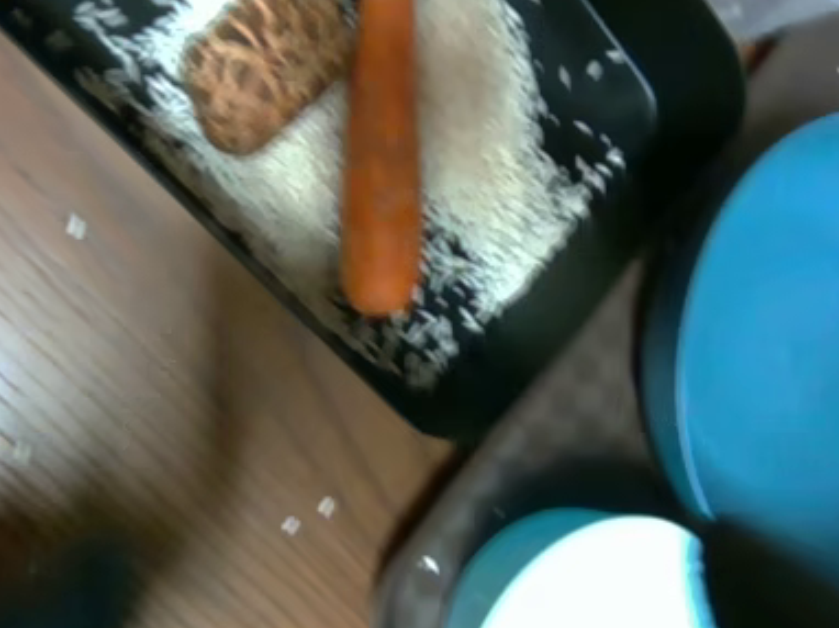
Relative to the fingertips, is the carrot at <383, 209> or the black tray at <664, 102> nearer? Answer: carrot
